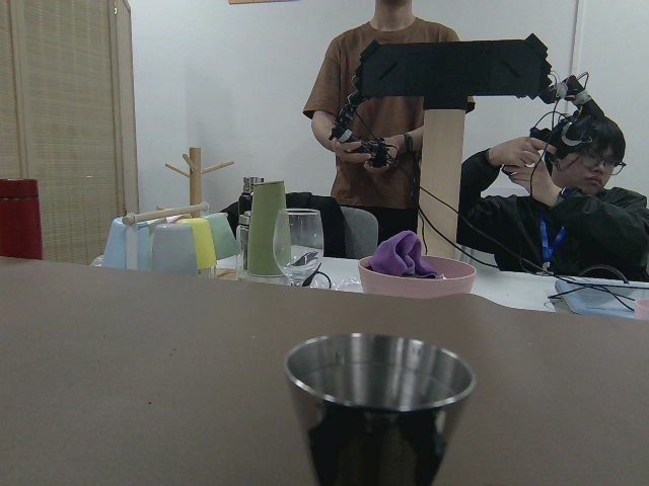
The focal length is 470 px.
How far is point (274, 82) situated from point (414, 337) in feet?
7.745

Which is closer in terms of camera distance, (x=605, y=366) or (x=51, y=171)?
(x=605, y=366)

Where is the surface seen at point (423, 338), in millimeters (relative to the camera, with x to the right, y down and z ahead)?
(93, 88, 446)

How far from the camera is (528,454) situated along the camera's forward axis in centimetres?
27.4

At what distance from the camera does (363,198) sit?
64.24 inches

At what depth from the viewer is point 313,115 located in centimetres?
169.5

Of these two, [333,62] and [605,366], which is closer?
[605,366]

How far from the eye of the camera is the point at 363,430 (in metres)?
0.100

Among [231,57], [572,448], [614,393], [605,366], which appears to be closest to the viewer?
[572,448]

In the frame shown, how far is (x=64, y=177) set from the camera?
169.4 centimetres

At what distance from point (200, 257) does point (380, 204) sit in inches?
36.07

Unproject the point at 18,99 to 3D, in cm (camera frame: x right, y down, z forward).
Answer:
(-98.0, -46.8, 150.1)

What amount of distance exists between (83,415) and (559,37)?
2561mm

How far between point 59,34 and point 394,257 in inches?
60.20

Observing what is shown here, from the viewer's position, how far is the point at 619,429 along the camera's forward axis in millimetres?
301

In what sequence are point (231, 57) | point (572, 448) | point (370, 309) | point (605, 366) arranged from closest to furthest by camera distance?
1. point (572, 448)
2. point (605, 366)
3. point (370, 309)
4. point (231, 57)

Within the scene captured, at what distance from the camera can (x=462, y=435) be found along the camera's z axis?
0.953 ft

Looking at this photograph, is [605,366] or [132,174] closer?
[605,366]

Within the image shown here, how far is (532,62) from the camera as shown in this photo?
3.435ft

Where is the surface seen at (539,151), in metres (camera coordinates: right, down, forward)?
(0.526, -0.232, 1.155)

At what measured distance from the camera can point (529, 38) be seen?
1.043 meters

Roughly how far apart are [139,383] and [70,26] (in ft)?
5.750

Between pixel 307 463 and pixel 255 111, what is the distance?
8.315 ft
